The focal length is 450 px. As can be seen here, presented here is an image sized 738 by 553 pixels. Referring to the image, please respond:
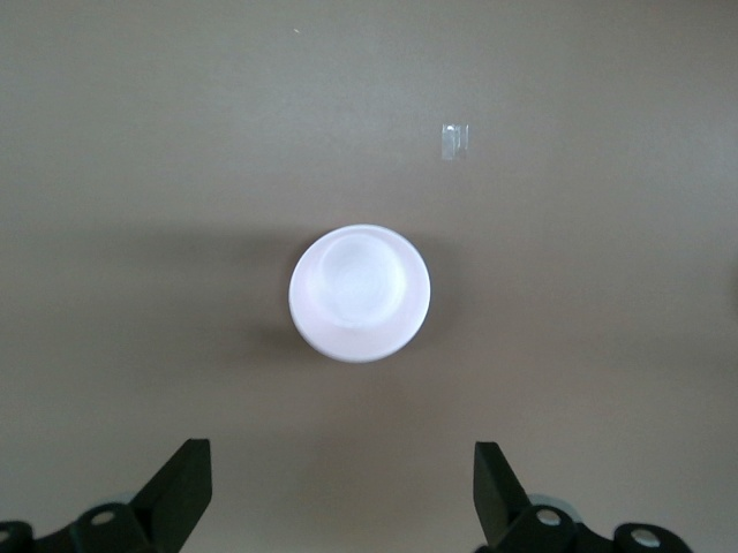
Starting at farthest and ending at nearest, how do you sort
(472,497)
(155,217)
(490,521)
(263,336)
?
(472,497) > (263,336) > (155,217) > (490,521)

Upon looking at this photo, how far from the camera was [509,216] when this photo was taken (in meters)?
0.416

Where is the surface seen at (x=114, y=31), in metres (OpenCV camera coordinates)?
(-0.197, -0.191, 0.338)

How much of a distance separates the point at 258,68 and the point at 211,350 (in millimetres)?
248

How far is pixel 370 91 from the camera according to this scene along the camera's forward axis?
0.373 metres

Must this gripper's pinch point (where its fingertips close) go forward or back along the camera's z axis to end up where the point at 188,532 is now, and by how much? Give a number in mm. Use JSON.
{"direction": "back", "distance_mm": 31}

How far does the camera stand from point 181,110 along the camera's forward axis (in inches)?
14.07

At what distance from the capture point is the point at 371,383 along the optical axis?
1.443 feet

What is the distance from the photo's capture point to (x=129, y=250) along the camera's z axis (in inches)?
14.91

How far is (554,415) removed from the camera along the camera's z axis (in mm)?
476

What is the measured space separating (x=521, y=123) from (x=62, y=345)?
0.451 meters

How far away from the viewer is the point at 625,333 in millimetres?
464

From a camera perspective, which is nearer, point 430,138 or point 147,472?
point 430,138

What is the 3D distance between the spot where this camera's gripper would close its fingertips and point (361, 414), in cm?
29.1

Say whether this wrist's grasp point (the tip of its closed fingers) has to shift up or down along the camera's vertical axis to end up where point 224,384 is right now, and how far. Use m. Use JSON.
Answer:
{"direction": "down", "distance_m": 0.035}

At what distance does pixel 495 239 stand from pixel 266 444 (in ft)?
0.978

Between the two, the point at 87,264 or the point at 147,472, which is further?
the point at 147,472

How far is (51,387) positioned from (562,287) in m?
0.487

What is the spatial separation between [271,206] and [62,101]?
0.176m

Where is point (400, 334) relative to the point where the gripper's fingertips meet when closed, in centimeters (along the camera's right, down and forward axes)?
(3.6, -1.3, 24.9)

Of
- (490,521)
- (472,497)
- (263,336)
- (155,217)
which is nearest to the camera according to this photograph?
(490,521)

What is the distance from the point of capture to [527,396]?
0.466 metres

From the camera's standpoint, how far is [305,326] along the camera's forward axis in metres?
0.392

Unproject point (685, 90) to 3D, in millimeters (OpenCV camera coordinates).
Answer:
(288, -176, 407)

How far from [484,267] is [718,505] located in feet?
1.427

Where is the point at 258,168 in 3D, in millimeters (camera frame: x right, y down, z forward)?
(-96, -95, 377)
